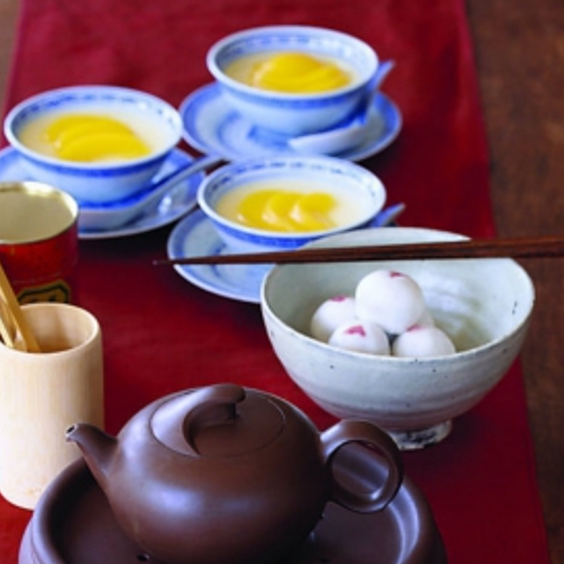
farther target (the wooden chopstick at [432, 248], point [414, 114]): point [414, 114]
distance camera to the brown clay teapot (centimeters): 100
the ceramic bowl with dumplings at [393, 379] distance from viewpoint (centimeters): 114
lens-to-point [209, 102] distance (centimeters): 156
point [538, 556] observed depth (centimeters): 111
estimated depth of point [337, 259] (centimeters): 121
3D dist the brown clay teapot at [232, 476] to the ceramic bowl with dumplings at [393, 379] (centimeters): 17
